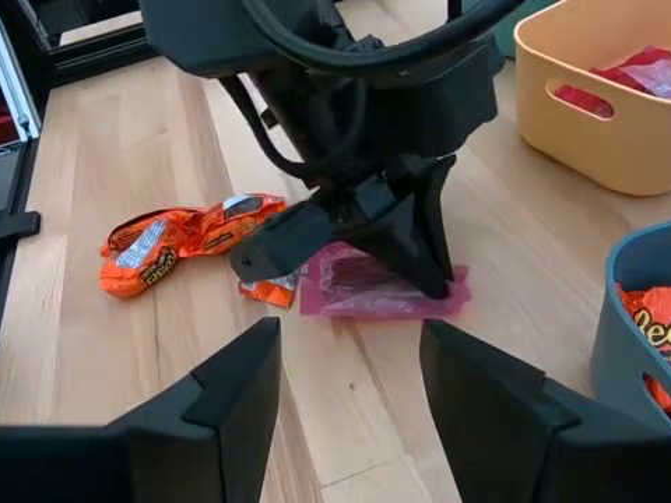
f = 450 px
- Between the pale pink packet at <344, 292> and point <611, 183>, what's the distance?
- 19.1 cm.
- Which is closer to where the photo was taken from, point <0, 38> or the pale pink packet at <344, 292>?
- The pale pink packet at <344, 292>.
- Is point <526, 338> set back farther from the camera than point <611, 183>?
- No.
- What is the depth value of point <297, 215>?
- 23.1 cm.
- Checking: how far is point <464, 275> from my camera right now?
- 28.6 cm.
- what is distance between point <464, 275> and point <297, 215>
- 11.8 cm.
